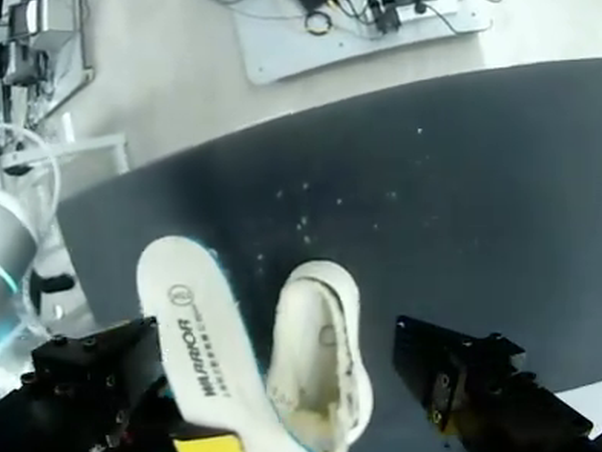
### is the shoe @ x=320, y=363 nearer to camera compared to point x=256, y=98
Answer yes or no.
Yes.

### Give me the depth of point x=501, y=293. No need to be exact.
28 cm.

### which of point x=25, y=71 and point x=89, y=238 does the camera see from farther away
Point x=25, y=71.

